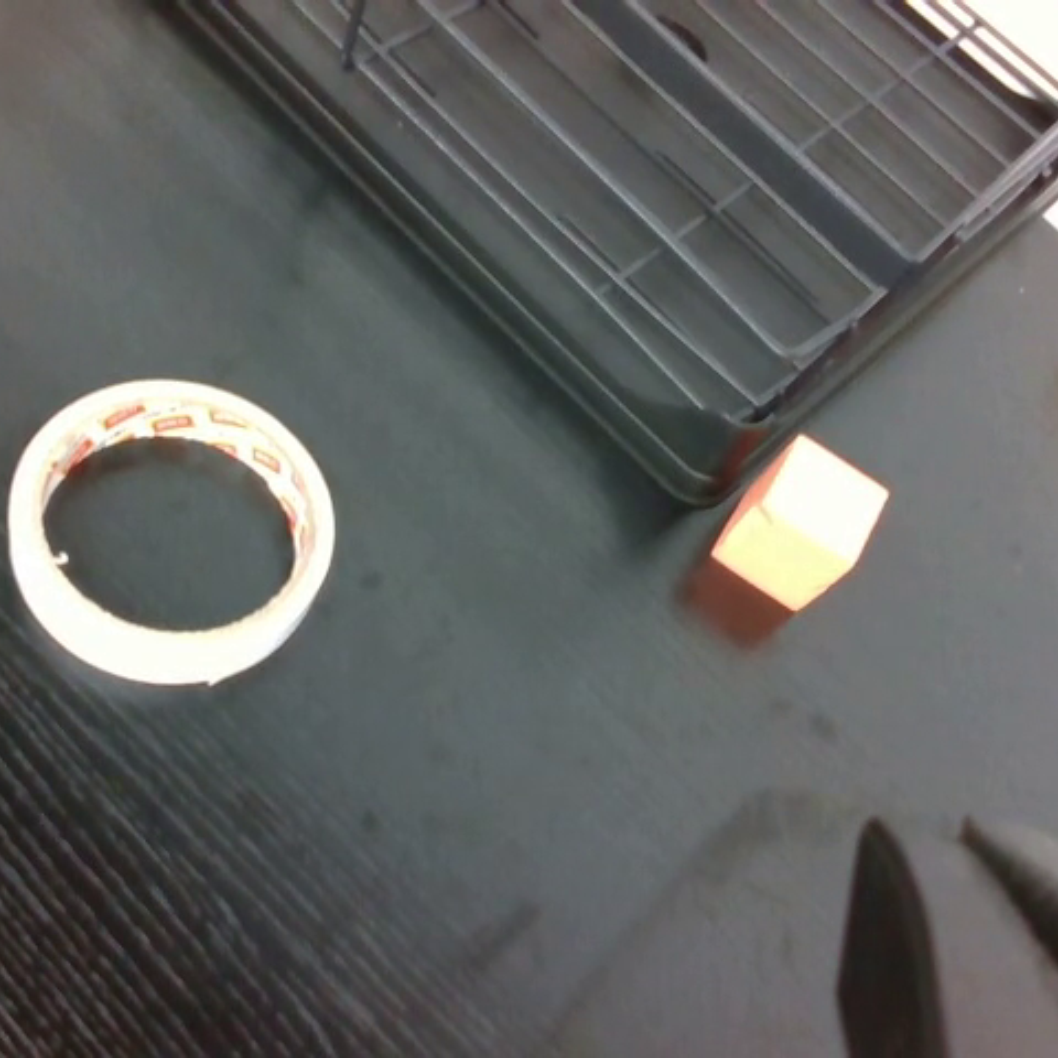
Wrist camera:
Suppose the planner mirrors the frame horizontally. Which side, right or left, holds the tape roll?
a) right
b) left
a) right

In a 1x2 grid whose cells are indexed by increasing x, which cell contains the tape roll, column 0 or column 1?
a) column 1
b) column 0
b) column 0

